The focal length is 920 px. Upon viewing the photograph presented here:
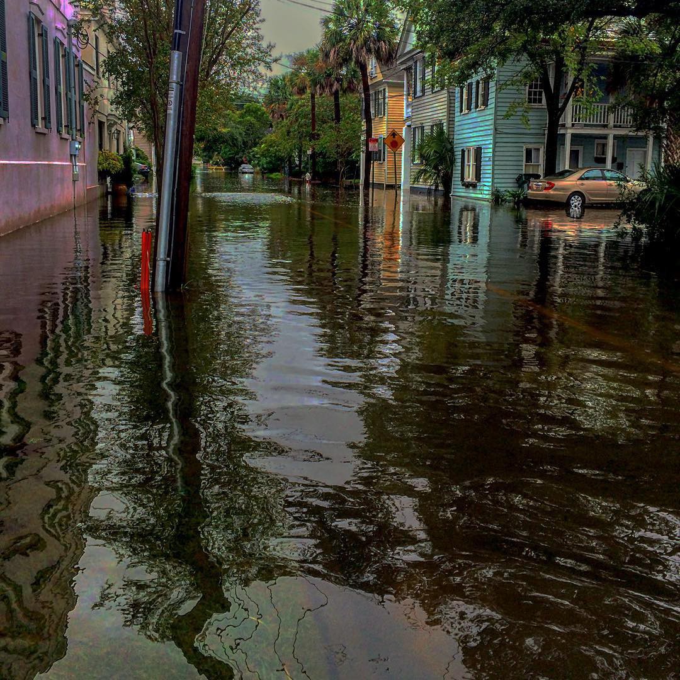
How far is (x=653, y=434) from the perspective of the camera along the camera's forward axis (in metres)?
5.50

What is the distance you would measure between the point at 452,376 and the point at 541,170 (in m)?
34.1

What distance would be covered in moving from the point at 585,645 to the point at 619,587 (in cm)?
51

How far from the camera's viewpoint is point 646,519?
13.7 ft

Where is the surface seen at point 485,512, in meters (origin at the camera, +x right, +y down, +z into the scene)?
(0.67, 0.79, 4.19)

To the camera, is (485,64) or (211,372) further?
(485,64)

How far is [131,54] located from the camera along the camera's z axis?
26.8m

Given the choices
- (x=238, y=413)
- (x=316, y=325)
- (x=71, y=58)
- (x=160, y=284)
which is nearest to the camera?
(x=238, y=413)

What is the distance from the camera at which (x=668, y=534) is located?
399 centimetres

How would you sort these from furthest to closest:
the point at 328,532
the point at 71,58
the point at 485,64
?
the point at 71,58 → the point at 485,64 → the point at 328,532

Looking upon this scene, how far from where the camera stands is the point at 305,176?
74.2 m

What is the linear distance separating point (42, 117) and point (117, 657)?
2208cm

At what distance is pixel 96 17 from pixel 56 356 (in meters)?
26.4

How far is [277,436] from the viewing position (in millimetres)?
5293

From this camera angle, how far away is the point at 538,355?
7.73 meters

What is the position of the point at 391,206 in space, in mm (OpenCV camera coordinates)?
(1898, -4949, 33906)

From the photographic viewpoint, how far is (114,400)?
6047mm

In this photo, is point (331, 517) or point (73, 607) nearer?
point (73, 607)

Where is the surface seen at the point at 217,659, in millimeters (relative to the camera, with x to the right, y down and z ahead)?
(-385, 1006, 2885)

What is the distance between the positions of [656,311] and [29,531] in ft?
26.1

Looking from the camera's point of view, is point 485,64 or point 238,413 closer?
point 238,413

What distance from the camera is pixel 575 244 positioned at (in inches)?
738

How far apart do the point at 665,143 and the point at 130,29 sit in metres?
14.6
